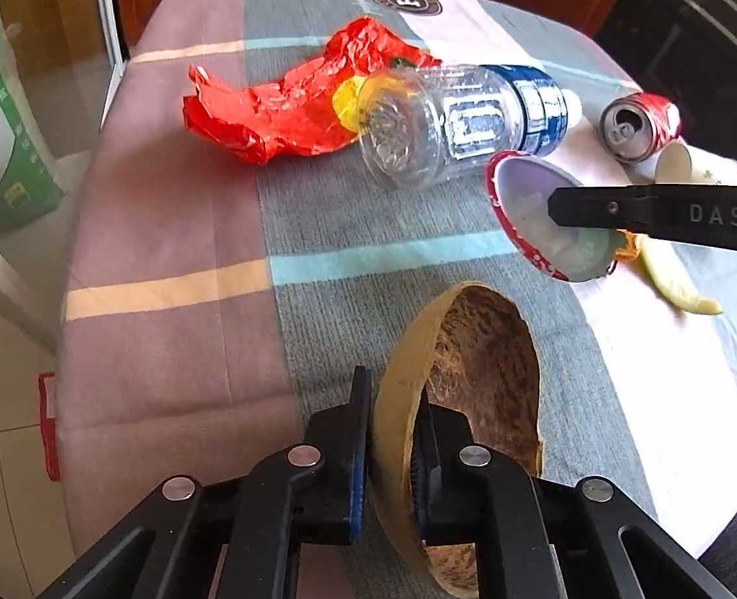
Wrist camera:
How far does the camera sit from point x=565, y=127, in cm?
20.7cm.

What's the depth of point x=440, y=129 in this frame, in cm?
16.5cm.

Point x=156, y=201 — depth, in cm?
18.3cm.

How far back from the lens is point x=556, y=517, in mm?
65mm.

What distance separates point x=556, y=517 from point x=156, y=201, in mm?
209mm.

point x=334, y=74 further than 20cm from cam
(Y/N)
Y.

